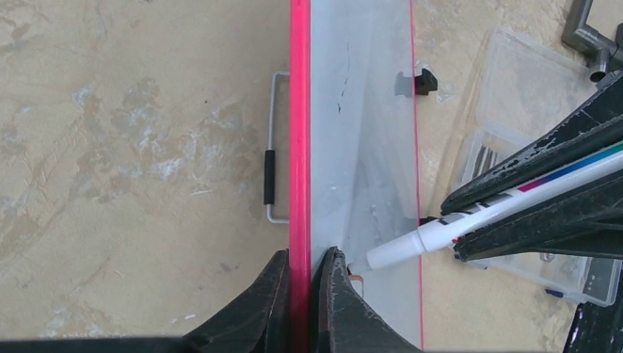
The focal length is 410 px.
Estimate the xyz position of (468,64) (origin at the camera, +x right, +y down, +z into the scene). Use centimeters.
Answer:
(18.0, -12.8, 45.9)

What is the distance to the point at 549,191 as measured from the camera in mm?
119

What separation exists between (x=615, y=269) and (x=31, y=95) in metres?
0.602

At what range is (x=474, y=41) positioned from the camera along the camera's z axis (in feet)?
1.528

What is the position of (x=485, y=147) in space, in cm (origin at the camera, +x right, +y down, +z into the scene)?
(19.3, -3.2, 43.9)

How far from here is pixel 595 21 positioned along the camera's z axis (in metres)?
0.501

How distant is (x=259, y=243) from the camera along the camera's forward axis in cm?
38.6

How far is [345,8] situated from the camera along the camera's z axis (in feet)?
0.605

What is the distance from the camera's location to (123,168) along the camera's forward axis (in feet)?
1.239

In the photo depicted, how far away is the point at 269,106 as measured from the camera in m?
0.410

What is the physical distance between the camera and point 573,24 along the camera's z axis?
1.564 feet

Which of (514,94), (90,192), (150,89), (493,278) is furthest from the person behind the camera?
(514,94)

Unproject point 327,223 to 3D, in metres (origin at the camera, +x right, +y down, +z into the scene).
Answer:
(0.006, 0.017, 0.141)

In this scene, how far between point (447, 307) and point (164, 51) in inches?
15.06

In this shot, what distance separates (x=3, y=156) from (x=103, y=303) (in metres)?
0.155

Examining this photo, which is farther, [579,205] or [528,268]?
[528,268]

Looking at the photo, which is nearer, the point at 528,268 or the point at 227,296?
the point at 227,296

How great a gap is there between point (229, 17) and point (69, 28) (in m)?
0.147

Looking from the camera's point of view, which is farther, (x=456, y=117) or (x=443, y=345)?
(x=456, y=117)

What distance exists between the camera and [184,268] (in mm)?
371

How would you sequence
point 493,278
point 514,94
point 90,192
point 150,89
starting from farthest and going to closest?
point 514,94
point 493,278
point 150,89
point 90,192

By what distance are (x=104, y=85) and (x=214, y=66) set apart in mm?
101

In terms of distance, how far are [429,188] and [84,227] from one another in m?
0.334
